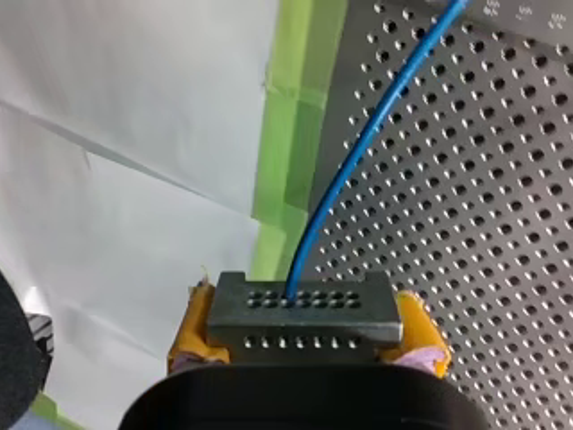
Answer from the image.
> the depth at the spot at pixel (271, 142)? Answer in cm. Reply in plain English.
Around 44.6 cm.
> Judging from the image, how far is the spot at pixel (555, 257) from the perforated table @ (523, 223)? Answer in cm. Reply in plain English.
About 3.4 cm.
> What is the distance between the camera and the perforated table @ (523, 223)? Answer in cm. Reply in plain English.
39.2 cm, roughly.
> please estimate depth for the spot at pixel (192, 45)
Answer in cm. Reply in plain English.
The spot at pixel (192, 45) sits about 43.9 cm away.
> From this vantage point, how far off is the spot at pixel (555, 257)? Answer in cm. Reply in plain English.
About 39.1 cm from the camera.
